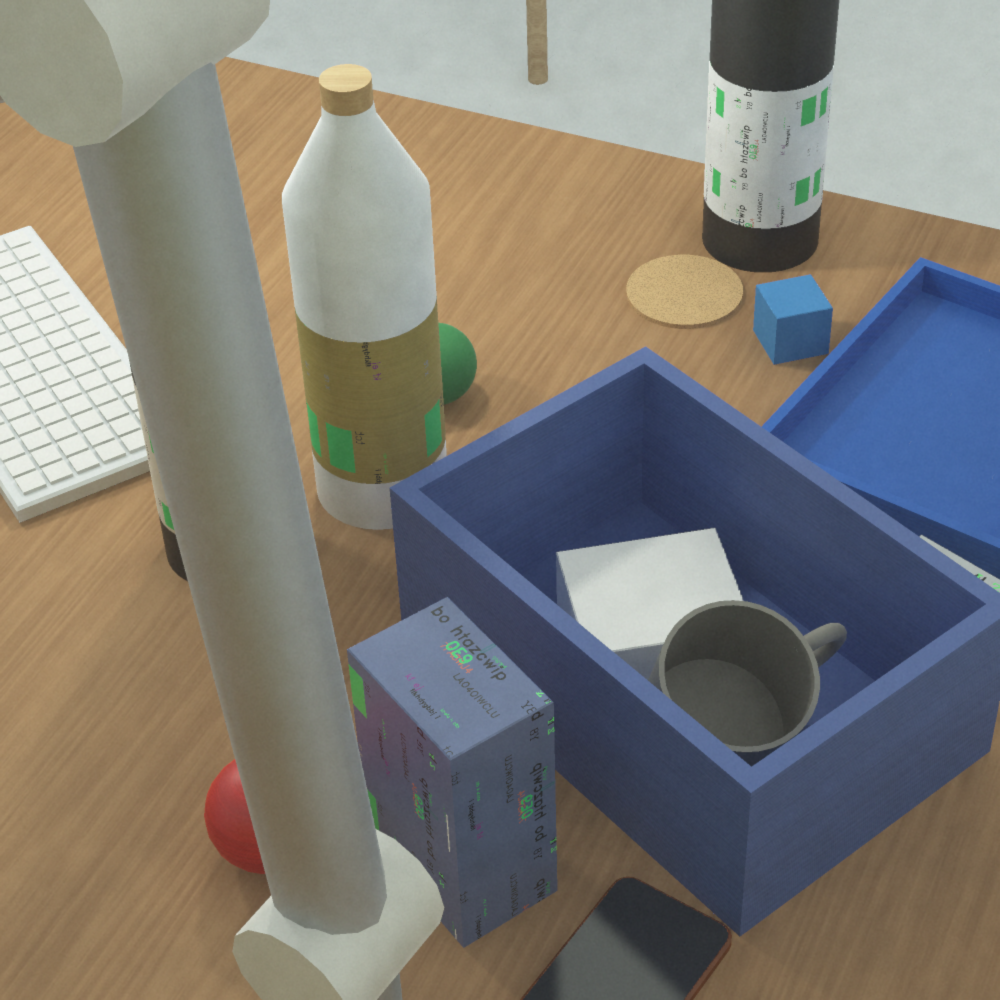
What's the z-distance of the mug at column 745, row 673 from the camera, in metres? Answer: 1.21
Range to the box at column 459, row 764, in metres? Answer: 1.03
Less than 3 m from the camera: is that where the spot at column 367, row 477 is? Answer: Yep.
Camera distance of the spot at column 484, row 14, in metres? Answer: 3.10
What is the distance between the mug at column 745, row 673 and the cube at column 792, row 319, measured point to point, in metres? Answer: 0.34
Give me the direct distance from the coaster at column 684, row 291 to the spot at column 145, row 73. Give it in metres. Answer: 0.94
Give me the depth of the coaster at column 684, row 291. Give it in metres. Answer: 1.54
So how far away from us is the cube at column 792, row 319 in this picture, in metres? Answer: 1.46
